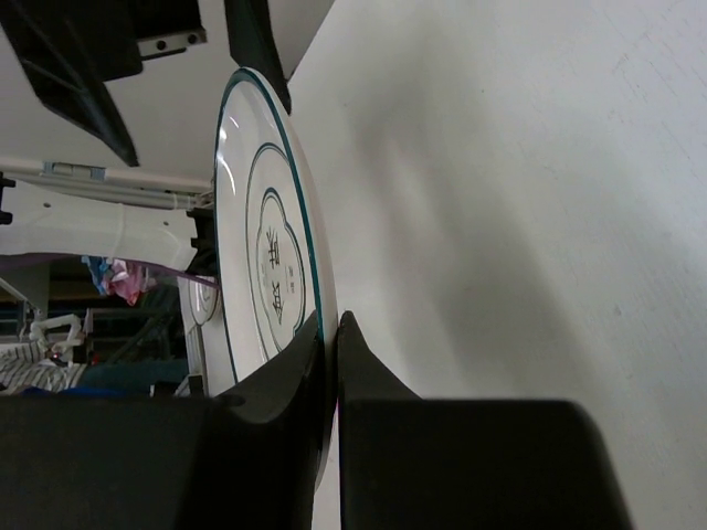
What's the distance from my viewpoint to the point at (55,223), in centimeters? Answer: 45.8cm.
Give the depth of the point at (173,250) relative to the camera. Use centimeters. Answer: 53.6cm.
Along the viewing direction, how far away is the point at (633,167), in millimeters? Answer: 274mm.
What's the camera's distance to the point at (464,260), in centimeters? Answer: 38.2cm.
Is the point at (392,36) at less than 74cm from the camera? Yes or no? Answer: Yes.
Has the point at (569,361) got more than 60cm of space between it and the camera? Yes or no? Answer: No.
